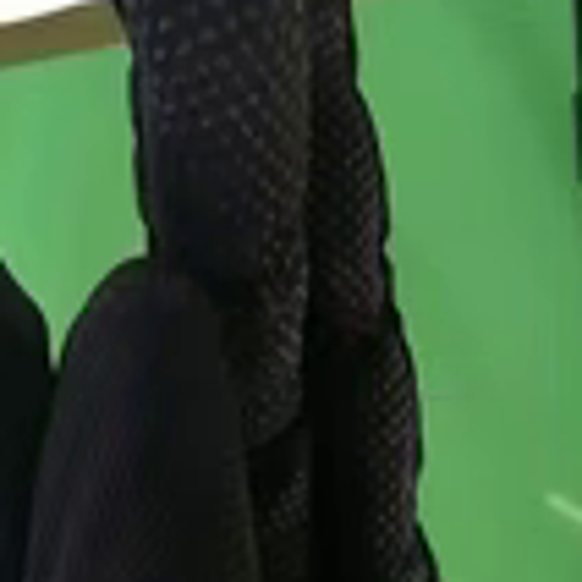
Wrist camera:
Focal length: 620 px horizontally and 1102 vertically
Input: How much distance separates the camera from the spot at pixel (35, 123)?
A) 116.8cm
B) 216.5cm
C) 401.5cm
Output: A
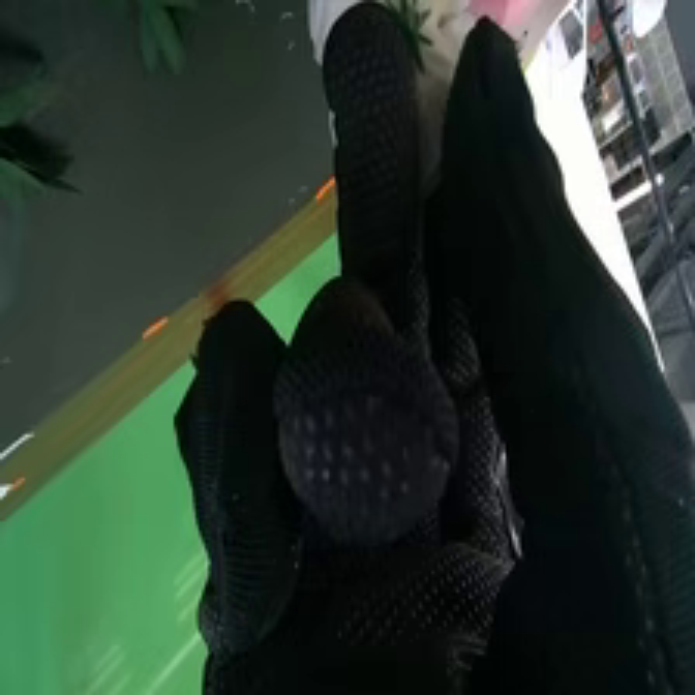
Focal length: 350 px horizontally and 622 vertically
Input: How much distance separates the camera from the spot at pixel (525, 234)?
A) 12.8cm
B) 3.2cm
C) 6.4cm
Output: C
